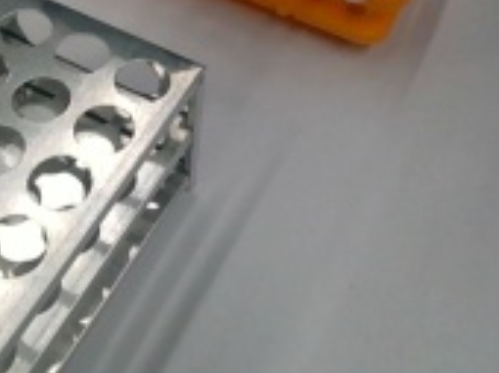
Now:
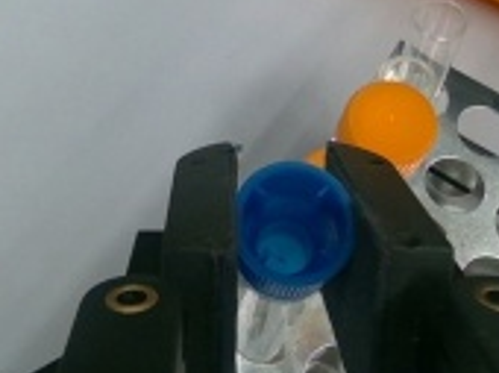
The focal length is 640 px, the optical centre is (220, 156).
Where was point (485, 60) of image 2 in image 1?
[145, 14]
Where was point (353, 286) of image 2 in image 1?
on the gripper
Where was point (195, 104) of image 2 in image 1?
out of view
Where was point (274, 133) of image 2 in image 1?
out of view
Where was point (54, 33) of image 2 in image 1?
out of view
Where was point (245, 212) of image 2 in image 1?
on the gripper
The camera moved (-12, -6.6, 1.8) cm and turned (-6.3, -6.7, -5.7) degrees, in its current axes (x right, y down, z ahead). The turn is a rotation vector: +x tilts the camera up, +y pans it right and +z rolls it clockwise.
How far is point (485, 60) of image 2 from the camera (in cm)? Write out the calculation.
Match in image 1: (145, 14)
Lens distortion: small
With the camera's turn undone = (145, 14) rotated by (6.3, 6.7, 5.7) degrees = (237, -64)
Shift in x = 237 - 485 = -248 px
Pixels from centre = 237 - 220 = 17 px
Depth = (focal length * move right - pixels from centre * move ahead) / shift = (640 * (-12) - 17 * 1.8) / (-248) = (-7680 - 30.6) / (-248) = -7710.6 / (-248) = 31.1 cm
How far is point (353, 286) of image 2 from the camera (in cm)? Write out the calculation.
Match in image 1: it moves with the camera, so can't triangulate
Estimated depth: about 8.7 cm
